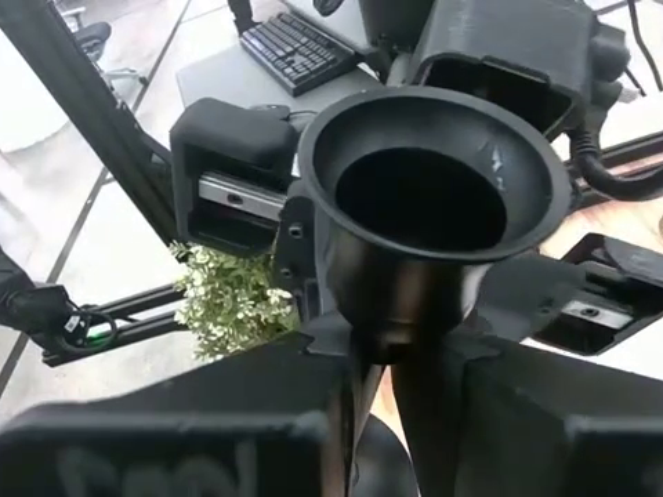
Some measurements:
For the cup located at <404, 283> versus pixel <115, 251>, closer to the camera is the cup located at <404, 283>.
The distance separating the cup located at <404, 283> and pixel <361, 198> is roughly three centimetres.
The actual distance between pixel <108, 191> and pixel <26, 341> is close to one hundred twenty-three centimetres.
Looking through the camera, pixel <543, 123> is about fourteen centimetres away.
Depth-wise, of pixel <361, 198> and pixel <199, 330>, the nearer is pixel <361, 198>.
From the viewpoint of this photo, pixel <26, 341> is two hundred nine centimetres away.
